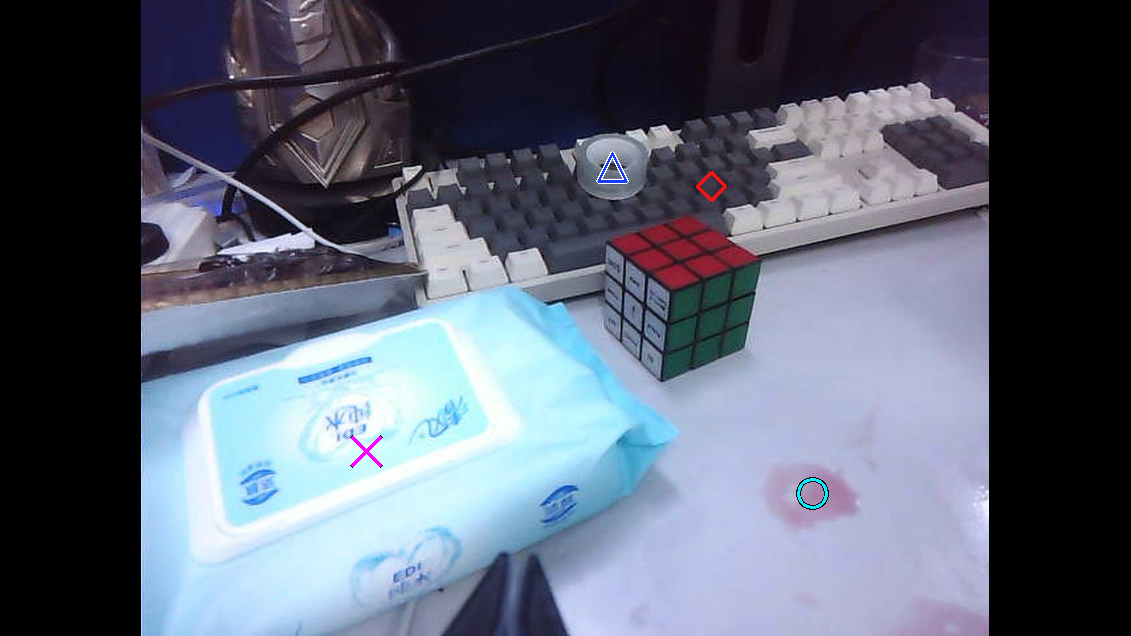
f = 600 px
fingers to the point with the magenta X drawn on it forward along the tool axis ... 9.3 cm
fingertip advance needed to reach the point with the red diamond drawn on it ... 32.7 cm
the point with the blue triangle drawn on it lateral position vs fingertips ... Right: 3.0 cm
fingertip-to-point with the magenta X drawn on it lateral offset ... Left: 6.3 cm
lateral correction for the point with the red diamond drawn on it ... Right: 9.5 cm
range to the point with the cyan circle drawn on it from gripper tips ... 19.6 cm
